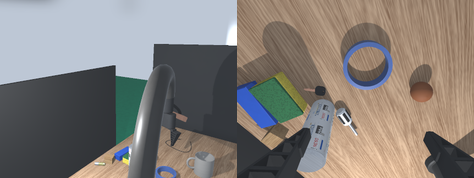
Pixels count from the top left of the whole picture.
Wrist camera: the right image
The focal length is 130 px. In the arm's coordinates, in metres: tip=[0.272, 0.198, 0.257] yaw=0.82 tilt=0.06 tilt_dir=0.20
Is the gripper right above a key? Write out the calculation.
Key: at (317, 90)
Going straight down, the gripper lands at: (357, 67)
Gap right in the image ~ -0.087 m
Gap up in the image ~ -0.051 m
Image right, in the arm's axes = (cos(yaw), sin(yaw)) = (cos(0.82), sin(0.82)) = (0.682, 0.731)
Image up, in the arm's axes = (-sin(yaw), cos(yaw)) = (-0.731, 0.682)
Move = gap right * image right + gap up * image up = -0.087 * (0.682, 0.731) + (-0.051) * (-0.731, 0.682) = (-0.022, -0.098) m
Goal = tip + move = (0.272, 0.198) + (-0.022, -0.098) = (0.250, 0.100) m
Distance to move = sqrt((-0.022)**2 + (-0.098)**2) = 0.100 m
Lined up (within 0.02 m)? 0.100 >= 0.02, so no
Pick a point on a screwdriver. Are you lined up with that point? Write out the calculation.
Screwdriver: at (345, 118)
Going straight down, the gripper lands at: (357, 67)
Gap right in the image ~ -0.027 m
Gap up in the image ~ -0.112 m
Image right, in the arm's axes = (cos(yaw), sin(yaw)) = (cos(0.82), sin(0.82)) = (0.682, 0.731)
Image up, in the arm's axes = (-sin(yaw), cos(yaw)) = (-0.731, 0.682)
Move = gap right * image right + gap up * image up = -0.027 * (0.682, 0.731) + (-0.112) * (-0.731, 0.682) = (0.063, -0.096) m
Goal = tip + move = (0.272, 0.198) + (0.063, -0.096) = (0.335, 0.102) m
Distance to move = sqrt(0.063**2 + (-0.096)**2) = 0.115 m
Lined up (within 0.02 m)? 0.115 >= 0.02, so no
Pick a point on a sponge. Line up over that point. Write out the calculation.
Sponge: at (279, 97)
Going straight down, the gripper lands at: (357, 67)
Gap right in the image ~ -0.150 m
Gap up in the image ~ -0.049 m
Image right, in the arm's axes = (cos(yaw), sin(yaw)) = (cos(0.82), sin(0.82)) = (0.682, 0.731)
Image up, in the arm's axes = (-sin(yaw), cos(yaw)) = (-0.731, 0.682)
Move = gap right * image right + gap up * image up = -0.150 * (0.682, 0.731) + (-0.049) * (-0.731, 0.682) = (-0.066, -0.143) m
Goal = tip + move = (0.272, 0.198) + (-0.066, -0.143) = (0.206, 0.055) m
Distance to move = sqrt((-0.066)**2 + (-0.143)**2) = 0.157 m
Already lined up (within 0.02 m)? 0.157 >= 0.02, so no
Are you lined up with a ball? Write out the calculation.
Ball: at (421, 91)
Going straight down, the gripper lands at: (357, 67)
Gap right in the image ~ 0.122 m
Gap up in the image ~ -0.035 m
Image right, in the arm's axes = (cos(yaw), sin(yaw)) = (cos(0.82), sin(0.82)) = (0.682, 0.731)
Image up, in the arm's axes = (-sin(yaw), cos(yaw)) = (-0.731, 0.682)
Move = gap right * image right + gap up * image up = 0.122 * (0.682, 0.731) + (-0.035) * (-0.731, 0.682) = (0.109, 0.065) m
Goal = tip + move = (0.272, 0.198) + (0.109, 0.065) = (0.381, 0.263) m
Distance to move = sqrt(0.109**2 + 0.065**2) = 0.127 m
Lined up (within 0.02 m)? 0.127 >= 0.02, so no
